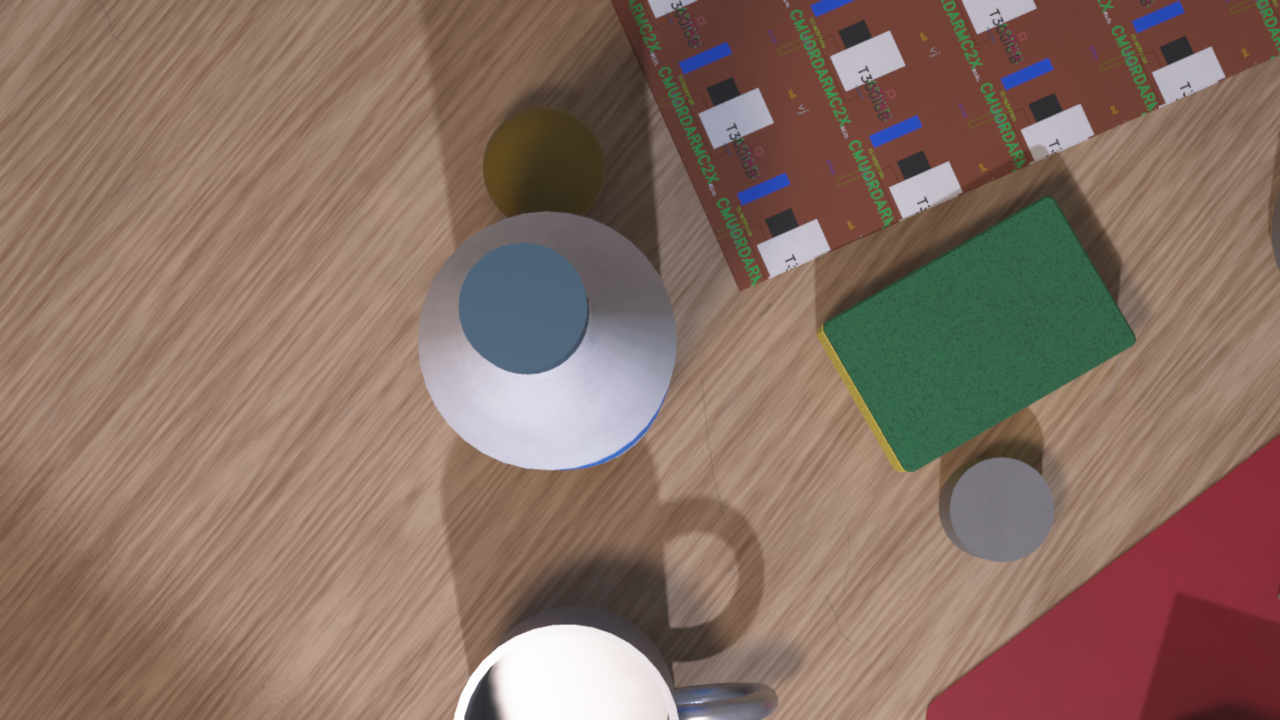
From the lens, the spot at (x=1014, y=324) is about 70.8 centimeters away.
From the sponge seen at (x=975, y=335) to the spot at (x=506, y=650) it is 21.2 centimeters.
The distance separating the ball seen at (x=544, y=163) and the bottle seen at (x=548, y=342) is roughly 26.8 centimeters.
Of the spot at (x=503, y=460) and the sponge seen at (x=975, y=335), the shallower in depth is the spot at (x=503, y=460).
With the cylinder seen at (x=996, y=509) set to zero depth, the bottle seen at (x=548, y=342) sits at -27.1 centimeters.
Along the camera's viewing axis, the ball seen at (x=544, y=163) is 69.8 centimeters out.
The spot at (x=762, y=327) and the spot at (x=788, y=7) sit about 12.5 centimeters from each other.
